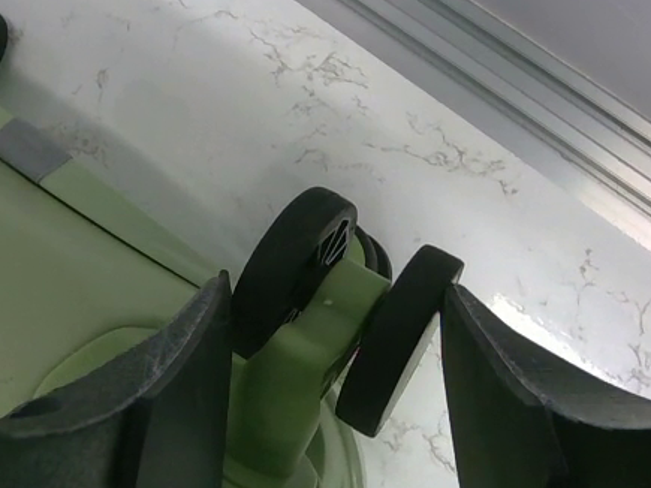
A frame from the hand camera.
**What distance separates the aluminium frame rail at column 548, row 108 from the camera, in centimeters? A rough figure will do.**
33 centimeters

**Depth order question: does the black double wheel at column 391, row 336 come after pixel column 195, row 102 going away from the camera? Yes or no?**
No

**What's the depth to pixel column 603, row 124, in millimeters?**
324 millimeters

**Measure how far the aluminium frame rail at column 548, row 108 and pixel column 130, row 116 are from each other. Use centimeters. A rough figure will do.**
26 centimeters

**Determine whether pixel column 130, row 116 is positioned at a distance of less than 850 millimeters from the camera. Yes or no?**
Yes

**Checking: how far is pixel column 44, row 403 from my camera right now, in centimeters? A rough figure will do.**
8 centimeters

